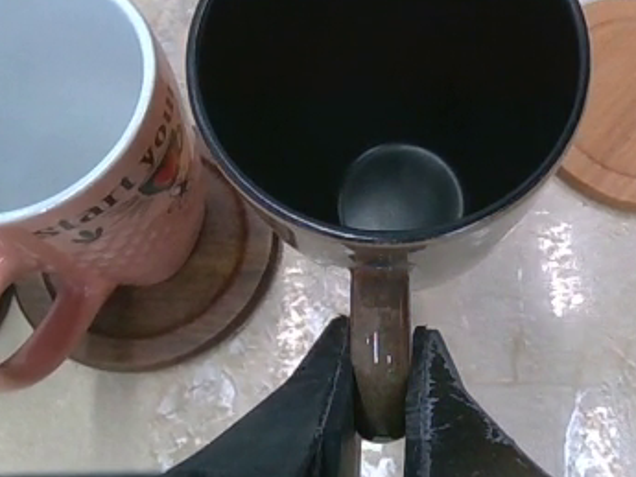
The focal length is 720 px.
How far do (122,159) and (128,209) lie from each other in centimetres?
1.8

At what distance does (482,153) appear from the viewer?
16.7 cm

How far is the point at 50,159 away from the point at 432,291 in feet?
0.42

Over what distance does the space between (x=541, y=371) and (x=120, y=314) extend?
0.454 feet

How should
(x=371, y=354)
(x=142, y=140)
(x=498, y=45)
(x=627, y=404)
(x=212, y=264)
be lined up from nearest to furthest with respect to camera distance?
(x=371, y=354)
(x=498, y=45)
(x=142, y=140)
(x=627, y=404)
(x=212, y=264)

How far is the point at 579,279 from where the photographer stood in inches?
9.34

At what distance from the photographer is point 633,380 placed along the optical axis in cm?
22.4

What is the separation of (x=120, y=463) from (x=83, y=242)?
0.09 m

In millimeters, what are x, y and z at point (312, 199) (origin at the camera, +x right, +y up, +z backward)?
(-1, 9, -175)

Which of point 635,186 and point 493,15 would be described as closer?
point 493,15

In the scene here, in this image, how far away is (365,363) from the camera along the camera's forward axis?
12.0cm

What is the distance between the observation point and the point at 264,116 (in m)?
0.15

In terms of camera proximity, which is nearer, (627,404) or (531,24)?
(531,24)

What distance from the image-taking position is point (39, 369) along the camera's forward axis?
195 millimetres

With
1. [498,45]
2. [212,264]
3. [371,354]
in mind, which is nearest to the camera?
[371,354]

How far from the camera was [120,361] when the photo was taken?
240mm

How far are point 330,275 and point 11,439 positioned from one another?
0.369ft

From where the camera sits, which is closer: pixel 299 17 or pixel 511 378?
pixel 299 17

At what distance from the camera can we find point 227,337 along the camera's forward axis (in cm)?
24.5

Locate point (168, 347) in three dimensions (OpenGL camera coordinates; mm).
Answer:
(-47, -35, -240)

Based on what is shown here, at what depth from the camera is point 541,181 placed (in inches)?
4.23

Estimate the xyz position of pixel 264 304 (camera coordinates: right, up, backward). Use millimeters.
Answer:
(-17, -22, -248)

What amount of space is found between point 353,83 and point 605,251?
0.403 feet
